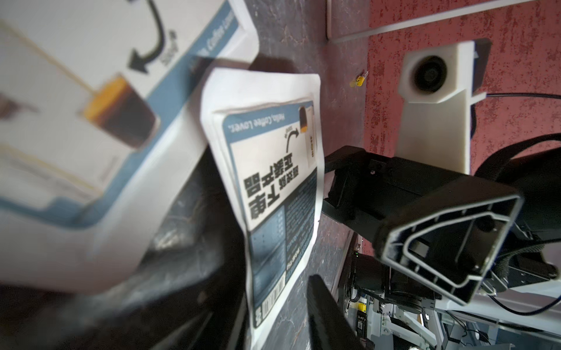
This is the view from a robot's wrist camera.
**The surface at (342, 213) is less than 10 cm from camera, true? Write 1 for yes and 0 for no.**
0

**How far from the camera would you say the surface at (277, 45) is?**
11.5 cm

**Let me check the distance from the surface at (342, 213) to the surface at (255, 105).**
13.5 cm

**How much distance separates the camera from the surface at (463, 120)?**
12.7 cm

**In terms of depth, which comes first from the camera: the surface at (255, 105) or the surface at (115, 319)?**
The surface at (115, 319)

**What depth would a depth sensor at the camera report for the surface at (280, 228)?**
9.5 cm

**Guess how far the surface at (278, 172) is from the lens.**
8.8 cm

